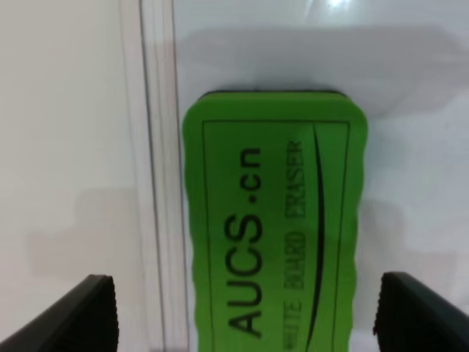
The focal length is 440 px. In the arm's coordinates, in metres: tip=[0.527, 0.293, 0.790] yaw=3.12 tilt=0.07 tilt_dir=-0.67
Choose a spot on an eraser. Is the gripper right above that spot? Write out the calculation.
Eraser: at (275, 219)
Spot straight below the gripper: (253, 225)
Offset right in the image ≈ 0.008 m
Offset up in the image ≈ 0.002 m
Image right, in the arm's axes = (cos(yaw), sin(yaw)) = (cos(3.12), sin(3.12)) = (-1.000, 0.022)
Image up, in the arm's axes = (-sin(yaw), cos(yaw)) = (-0.022, -1.000)
Move = offset right × image right + offset up × image up = 0.008 × (-1.000, 0.022) + 0.002 × (-0.022, -1.000) = (-0.008, -0.002) m
New position = tip + move = (0.527, 0.293) + (-0.008, -0.002) = (0.519, 0.291) m
Distance to move = √((-0.008)² + (-0.002)²) = 0.008 m
Lined up (within 0.02 m)? 0.008 < 0.02, so yes
